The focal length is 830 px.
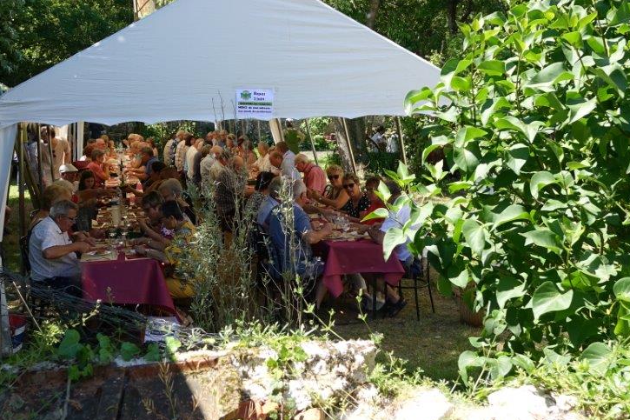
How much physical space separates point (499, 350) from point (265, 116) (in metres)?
4.68

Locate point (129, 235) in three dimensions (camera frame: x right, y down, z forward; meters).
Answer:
(-1.85, 0.25, 8.20)

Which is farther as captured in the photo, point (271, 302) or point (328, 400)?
point (271, 302)

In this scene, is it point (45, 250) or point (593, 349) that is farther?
point (45, 250)

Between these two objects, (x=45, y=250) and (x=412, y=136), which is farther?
(x=412, y=136)

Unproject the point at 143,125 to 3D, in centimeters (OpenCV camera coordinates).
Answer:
(-655, -322, 3161)

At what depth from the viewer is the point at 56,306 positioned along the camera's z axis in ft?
13.3

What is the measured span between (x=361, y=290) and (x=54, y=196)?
263 centimetres

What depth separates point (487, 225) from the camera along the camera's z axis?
2833 mm

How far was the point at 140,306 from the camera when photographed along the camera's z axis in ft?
21.0

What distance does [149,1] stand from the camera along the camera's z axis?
24551mm

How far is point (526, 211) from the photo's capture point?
2.80m

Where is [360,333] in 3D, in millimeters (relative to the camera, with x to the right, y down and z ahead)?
(401, 1101, 7450)

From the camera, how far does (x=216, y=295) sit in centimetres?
467

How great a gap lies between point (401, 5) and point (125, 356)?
1973 cm

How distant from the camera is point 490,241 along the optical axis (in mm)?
2855

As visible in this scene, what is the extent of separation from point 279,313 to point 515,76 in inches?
157

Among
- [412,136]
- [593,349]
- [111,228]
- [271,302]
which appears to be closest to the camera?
[593,349]

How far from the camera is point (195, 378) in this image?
9.46 feet

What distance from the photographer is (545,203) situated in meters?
2.75

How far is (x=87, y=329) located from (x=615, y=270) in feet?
8.66

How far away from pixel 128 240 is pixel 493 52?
492 centimetres

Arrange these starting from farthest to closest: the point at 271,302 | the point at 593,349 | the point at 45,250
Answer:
the point at 45,250 → the point at 271,302 → the point at 593,349
